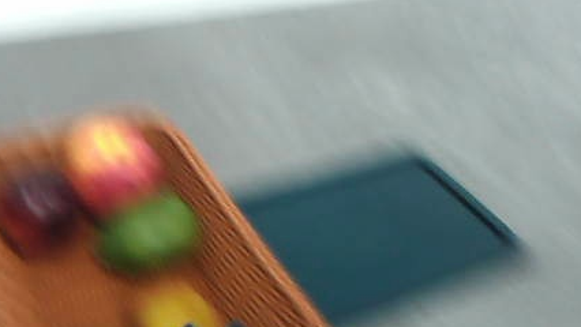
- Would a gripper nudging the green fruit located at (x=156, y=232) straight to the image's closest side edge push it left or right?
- left
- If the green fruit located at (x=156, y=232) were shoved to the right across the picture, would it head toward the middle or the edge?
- the middle
